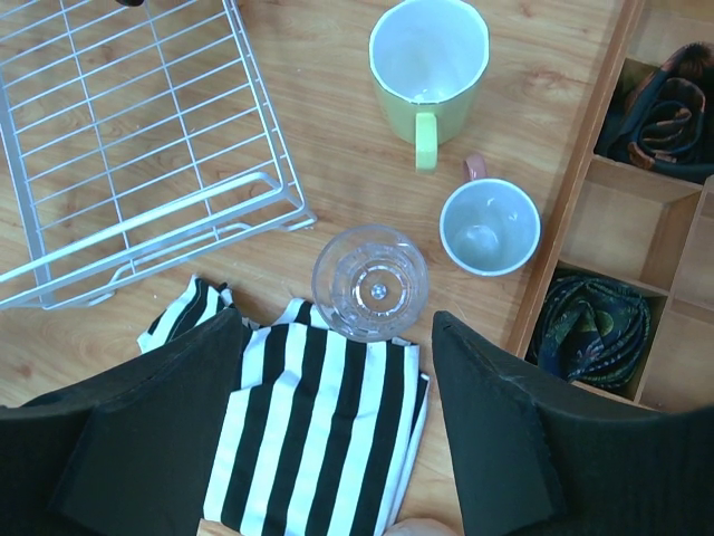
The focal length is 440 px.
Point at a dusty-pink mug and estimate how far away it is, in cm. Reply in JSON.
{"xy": [489, 227], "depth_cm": 37.6}
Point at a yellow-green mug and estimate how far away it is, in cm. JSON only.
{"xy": [428, 50], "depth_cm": 34.8}
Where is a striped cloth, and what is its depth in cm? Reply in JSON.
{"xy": [318, 424], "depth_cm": 38.1}
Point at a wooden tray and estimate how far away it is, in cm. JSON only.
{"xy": [577, 168], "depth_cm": 34.2}
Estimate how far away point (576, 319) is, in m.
0.312
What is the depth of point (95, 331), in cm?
43.8
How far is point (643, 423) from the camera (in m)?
0.043
